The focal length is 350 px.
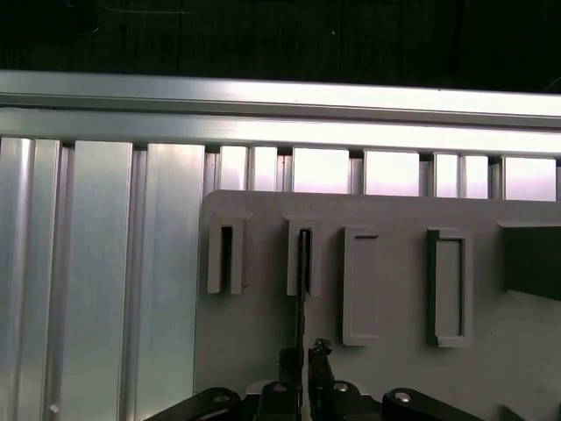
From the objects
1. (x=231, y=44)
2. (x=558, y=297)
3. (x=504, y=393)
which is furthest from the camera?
(x=231, y=44)

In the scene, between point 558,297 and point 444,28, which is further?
point 444,28

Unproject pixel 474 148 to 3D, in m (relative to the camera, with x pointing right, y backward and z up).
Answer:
(0.110, -0.194, 0.037)

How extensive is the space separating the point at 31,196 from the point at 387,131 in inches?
7.76

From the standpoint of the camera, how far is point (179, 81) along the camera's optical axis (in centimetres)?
18.9

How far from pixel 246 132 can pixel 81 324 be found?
0.444 ft

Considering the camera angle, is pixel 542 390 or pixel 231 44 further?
pixel 231 44

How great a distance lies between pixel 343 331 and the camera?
17.0cm

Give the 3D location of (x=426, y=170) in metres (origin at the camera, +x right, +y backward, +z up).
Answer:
(0.083, -0.196, 0.025)

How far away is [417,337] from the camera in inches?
7.15

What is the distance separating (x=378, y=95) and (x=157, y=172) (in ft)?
0.421

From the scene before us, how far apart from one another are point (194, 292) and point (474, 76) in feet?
3.806

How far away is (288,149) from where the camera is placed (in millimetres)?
192

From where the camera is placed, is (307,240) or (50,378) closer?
(307,240)

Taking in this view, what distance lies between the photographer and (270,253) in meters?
0.182

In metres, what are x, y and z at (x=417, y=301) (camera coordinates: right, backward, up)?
(0.073, -0.182, -0.045)

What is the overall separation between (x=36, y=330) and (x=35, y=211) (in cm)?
6.3

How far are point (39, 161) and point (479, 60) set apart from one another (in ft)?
3.974

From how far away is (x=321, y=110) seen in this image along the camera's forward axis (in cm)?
19.2

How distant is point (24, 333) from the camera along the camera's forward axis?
0.596 ft

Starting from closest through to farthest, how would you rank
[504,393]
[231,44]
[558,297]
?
1. [558,297]
2. [504,393]
3. [231,44]

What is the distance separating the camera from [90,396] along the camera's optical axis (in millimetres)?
182

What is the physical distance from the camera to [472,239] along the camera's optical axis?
6.88 inches
